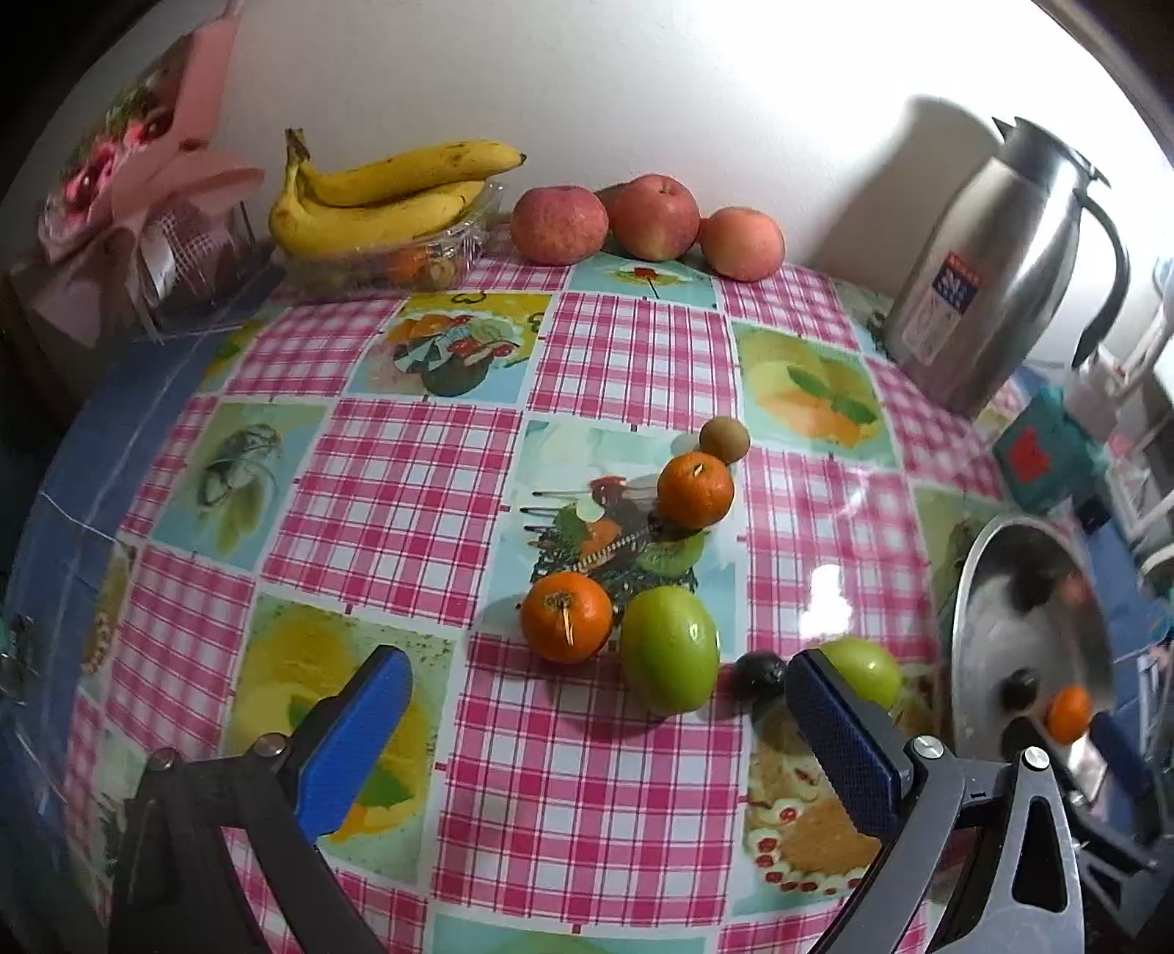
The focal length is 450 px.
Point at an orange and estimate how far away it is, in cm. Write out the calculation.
Position in the image: (564, 607)
Edges: (566, 571), (566, 663)
Span in the image = 663 - 571 = 92 px
Actual span ≈ 3.5 cm
Distance from the camera = focal length * actual span / span in the image = 450 * 3.5 / 92 = 17.1 cm
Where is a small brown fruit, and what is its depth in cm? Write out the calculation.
Position in the image: (723, 439)
Edges: (703, 426), (748, 451)
Span in the image = sqrt((748 - 703)^2 + (451 - 426)^2) = 51 px
Actual span ≈ 2.7 cm
Distance from the camera = focal length * actual span / span in the image = 450 * 2.7 / 51 = 23.8 cm
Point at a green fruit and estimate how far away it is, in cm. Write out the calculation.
Position in the image: (670, 660)
Edges: (621, 655), (718, 645)
Span in the image = sqrt((718 - 621)^2 + (655 - 645)^2) = 98 px
Actual span ≈ 3.6 cm
Distance from the camera = focal length * actual span / span in the image = 450 * 3.6 / 98 = 16.5 cm
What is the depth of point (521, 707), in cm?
17.4
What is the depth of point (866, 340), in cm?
31.8
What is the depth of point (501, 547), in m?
0.208
